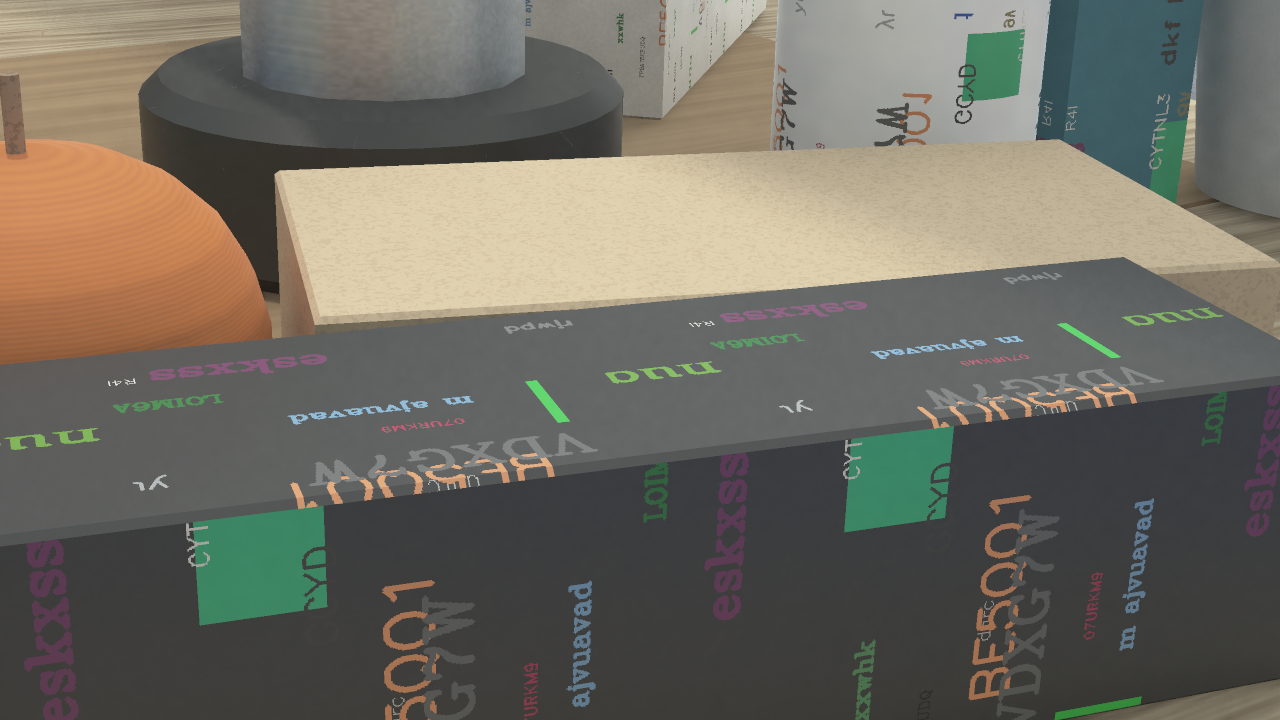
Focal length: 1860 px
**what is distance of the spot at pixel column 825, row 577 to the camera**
roughly 20.5 cm

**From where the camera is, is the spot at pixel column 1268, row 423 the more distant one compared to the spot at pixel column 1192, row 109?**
no

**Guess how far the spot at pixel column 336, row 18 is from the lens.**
roughly 35.3 cm

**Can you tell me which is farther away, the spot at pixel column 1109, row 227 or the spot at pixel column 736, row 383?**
the spot at pixel column 1109, row 227

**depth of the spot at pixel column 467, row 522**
roughly 18.7 cm

